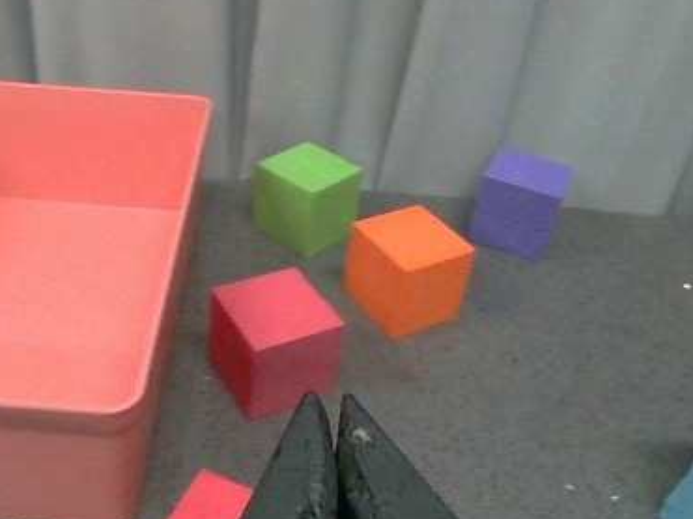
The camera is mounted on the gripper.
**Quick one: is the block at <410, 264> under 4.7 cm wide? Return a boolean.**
False

